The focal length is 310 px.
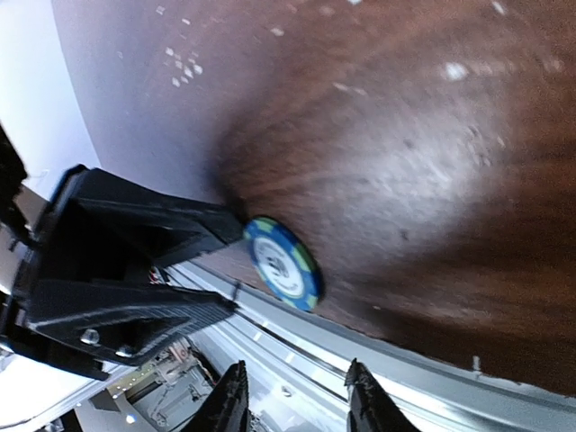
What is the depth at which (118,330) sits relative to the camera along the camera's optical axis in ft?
0.373

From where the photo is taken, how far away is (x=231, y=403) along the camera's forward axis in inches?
2.76

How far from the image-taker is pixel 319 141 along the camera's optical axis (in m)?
0.070

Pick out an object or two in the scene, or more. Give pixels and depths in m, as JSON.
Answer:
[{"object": "metal rail", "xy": [415, 364], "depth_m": 0.082}]

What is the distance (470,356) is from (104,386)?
33.35 inches

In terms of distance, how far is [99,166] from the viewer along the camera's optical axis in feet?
1.898

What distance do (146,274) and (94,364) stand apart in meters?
0.059

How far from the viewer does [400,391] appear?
0.310 feet

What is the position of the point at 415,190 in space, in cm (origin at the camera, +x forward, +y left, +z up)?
(5.6, -2.4, 0.5)

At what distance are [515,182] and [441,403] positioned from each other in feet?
0.261

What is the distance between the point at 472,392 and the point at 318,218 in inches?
2.75

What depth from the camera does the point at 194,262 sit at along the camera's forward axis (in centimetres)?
24.2

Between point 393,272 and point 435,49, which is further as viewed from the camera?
point 393,272

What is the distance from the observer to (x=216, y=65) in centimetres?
8.5

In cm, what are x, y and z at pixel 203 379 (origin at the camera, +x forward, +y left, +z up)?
(119.1, 39.6, -73.9)

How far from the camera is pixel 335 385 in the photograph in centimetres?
13.5

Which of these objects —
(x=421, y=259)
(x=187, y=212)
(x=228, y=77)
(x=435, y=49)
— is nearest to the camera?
(x=435, y=49)

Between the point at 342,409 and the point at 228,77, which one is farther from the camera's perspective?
the point at 342,409
